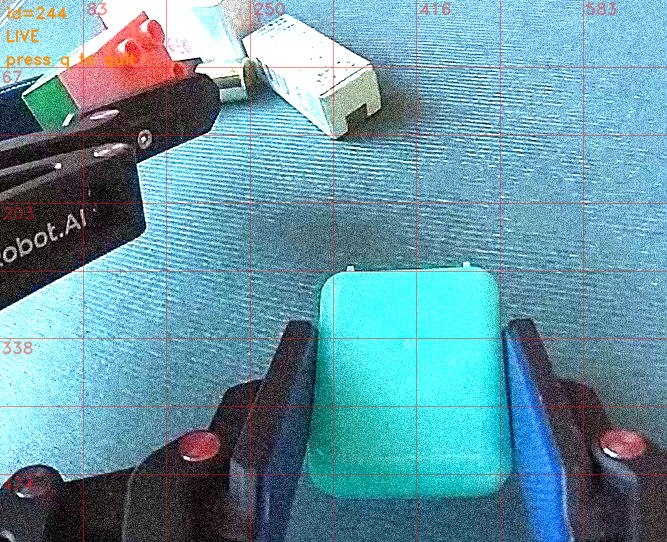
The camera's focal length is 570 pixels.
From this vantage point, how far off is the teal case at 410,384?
10.8 centimeters

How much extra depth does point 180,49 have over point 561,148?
5.4 centimeters

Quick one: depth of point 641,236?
16.0 centimeters

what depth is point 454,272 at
11.9 centimeters

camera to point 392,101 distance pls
22.1 centimeters

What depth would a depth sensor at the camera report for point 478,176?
19.0 centimeters

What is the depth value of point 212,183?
21.7 centimeters

